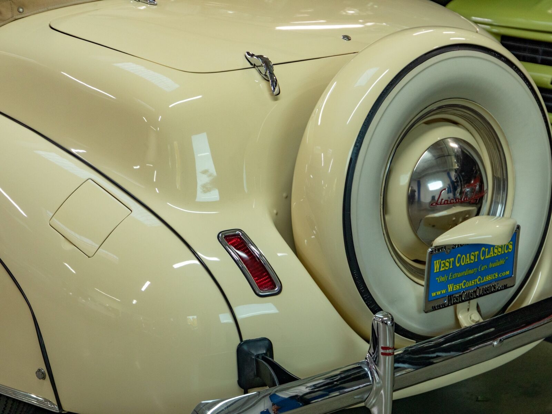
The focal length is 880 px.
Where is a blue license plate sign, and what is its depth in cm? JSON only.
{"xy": [469, 272], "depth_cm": 226.6}
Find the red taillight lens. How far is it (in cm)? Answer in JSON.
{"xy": [250, 262], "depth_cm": 211.5}
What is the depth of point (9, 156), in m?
2.216
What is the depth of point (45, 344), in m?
2.058
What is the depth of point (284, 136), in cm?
229.9
